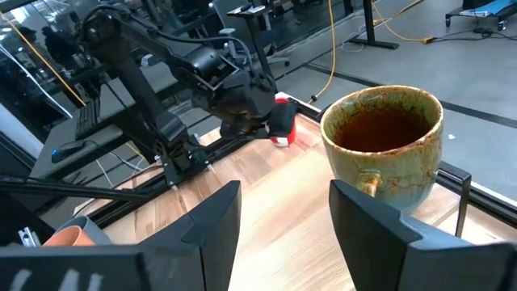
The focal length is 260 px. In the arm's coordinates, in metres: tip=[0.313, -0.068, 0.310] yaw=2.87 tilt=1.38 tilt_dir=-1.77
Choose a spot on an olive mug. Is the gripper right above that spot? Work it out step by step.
Olive mug: at (388, 141)
Where the gripper would land: below the image
Gap right in the image ≈ 0.091 m
Gap up in the image ≈ 0.156 m
Image right, in the arm's axes = (cos(yaw), sin(yaw)) = (cos(2.87), sin(2.87)) = (-0.963, 0.268)
Image up, in the arm's axes = (-sin(yaw), cos(yaw)) = (-0.268, -0.963)
Move = gap right * image right + gap up * image up = 0.091 * (-0.963, 0.268) + 0.156 * (-0.268, -0.963) = (-0.129, -0.126) m
Target = tip + move = (0.313, -0.068) + (-0.129, -0.126) = (0.184, -0.194) m
Length of the move = sqrt((-0.129)^2 + (-0.126)^2) = 0.180 m
Lined up (within 0.02 m)? 0.180 >= 0.02, so no
